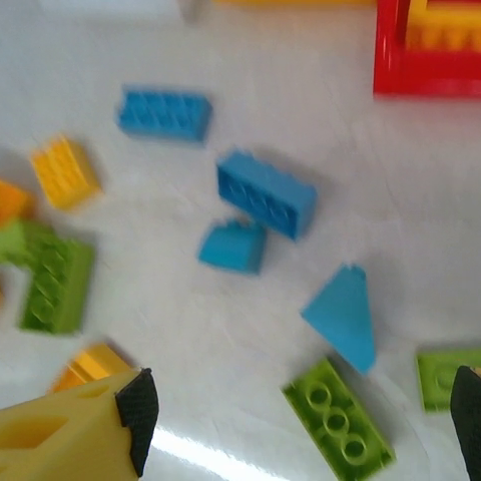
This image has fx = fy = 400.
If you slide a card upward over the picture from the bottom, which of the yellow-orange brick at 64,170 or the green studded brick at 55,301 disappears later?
The yellow-orange brick.

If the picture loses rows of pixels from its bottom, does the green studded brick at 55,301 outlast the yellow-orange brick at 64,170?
No.

